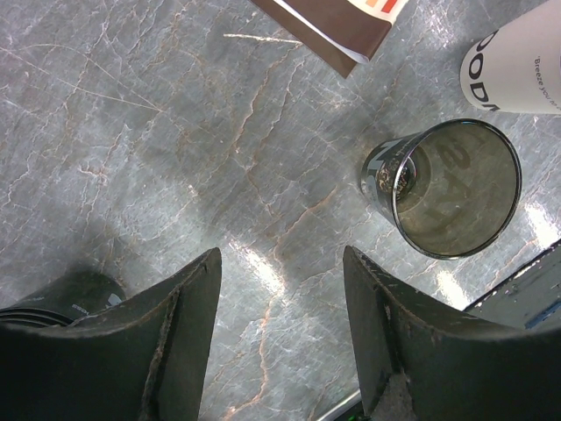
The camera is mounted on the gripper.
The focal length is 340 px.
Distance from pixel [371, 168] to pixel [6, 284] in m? Around 0.303 meters.
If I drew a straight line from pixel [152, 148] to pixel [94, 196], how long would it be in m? Roughly 0.060 meters.
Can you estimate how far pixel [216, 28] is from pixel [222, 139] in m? That's roughly 0.082 meters.
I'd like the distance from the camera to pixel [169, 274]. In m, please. Maybe 0.291 meters.
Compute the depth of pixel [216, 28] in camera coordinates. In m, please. 0.257 meters, roughly.
